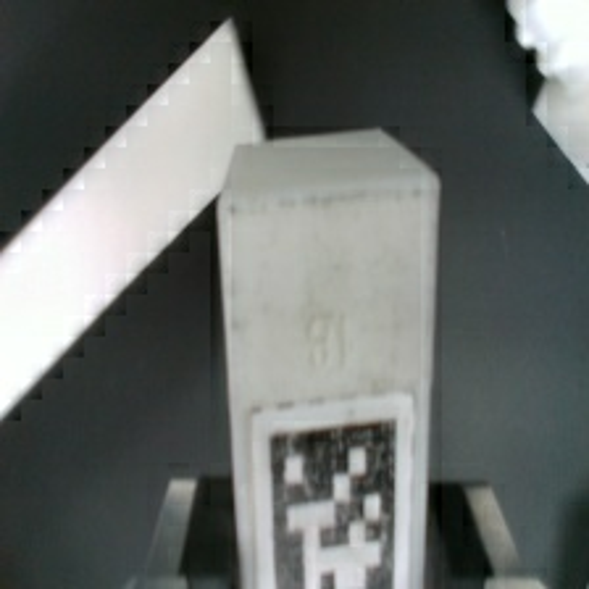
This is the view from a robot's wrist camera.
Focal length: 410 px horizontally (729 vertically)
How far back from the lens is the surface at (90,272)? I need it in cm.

13.5

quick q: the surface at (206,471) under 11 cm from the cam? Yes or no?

No

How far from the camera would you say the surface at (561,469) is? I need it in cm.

17.4

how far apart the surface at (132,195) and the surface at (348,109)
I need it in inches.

2.9

